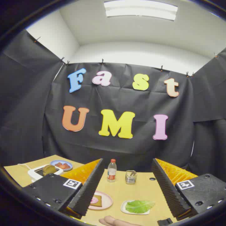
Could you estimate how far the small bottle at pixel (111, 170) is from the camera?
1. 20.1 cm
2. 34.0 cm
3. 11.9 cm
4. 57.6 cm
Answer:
4.
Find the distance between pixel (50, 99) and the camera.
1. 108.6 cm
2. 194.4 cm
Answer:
1.
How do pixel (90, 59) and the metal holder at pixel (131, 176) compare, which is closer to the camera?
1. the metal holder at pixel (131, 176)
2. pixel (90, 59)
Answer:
1.
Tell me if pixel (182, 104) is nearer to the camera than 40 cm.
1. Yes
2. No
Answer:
2.
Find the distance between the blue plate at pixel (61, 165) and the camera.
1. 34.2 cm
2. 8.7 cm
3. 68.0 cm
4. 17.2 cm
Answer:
3.
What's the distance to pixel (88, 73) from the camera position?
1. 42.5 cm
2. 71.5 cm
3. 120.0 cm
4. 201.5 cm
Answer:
3.
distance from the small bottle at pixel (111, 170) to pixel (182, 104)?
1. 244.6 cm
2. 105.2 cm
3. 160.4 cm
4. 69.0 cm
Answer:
2.
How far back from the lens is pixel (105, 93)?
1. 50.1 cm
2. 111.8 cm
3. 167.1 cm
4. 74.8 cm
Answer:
2.
